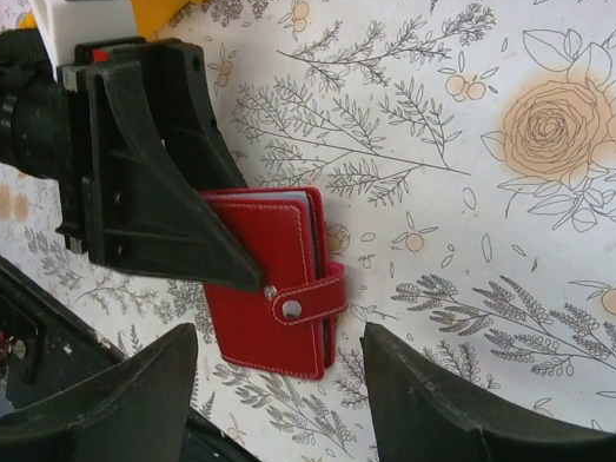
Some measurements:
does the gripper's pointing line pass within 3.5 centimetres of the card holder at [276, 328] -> nope
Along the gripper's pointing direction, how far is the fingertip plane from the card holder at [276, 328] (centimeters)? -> 5.7 centimetres
